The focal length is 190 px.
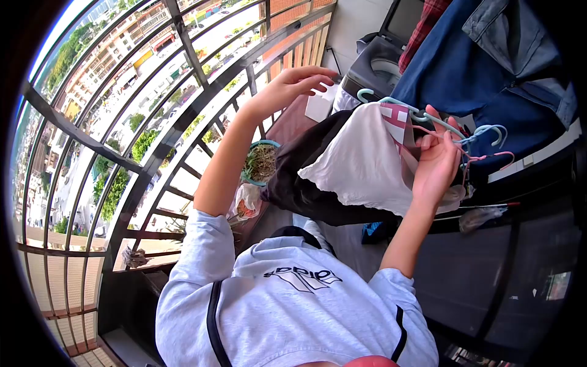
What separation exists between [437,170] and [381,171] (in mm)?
131

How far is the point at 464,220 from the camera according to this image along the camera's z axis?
0.881 meters

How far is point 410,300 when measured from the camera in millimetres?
258

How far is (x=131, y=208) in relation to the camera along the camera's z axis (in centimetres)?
51.5

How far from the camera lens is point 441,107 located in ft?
0.981

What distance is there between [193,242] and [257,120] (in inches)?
9.17

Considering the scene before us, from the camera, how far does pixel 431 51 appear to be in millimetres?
244

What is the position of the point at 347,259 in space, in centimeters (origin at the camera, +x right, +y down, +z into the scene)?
(40.1, 65.3, 149.1)

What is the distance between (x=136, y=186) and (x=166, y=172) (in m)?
0.159

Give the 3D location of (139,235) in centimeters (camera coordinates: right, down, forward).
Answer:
(-72.6, 23.6, 59.5)

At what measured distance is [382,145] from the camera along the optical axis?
0.277m

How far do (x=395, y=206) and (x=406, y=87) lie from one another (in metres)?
0.314

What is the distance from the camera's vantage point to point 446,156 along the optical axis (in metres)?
0.206

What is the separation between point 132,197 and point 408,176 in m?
0.856

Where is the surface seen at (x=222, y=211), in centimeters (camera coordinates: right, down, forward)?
(-15.4, 5.6, 34.8)

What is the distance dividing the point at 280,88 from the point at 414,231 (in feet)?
1.098

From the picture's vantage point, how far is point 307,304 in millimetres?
232

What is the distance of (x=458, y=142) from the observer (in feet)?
0.719
